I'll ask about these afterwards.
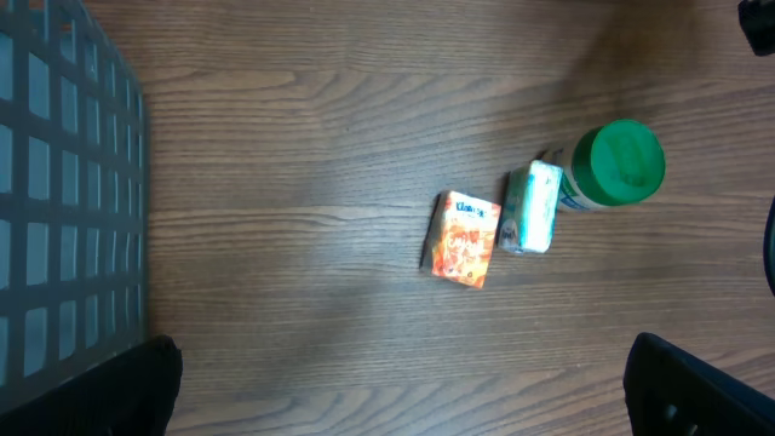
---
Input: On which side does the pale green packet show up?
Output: Right.
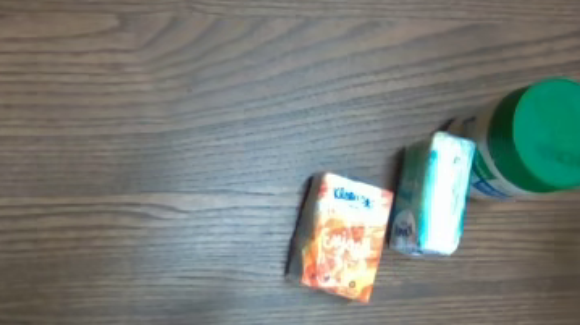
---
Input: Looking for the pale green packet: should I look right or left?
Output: Right.
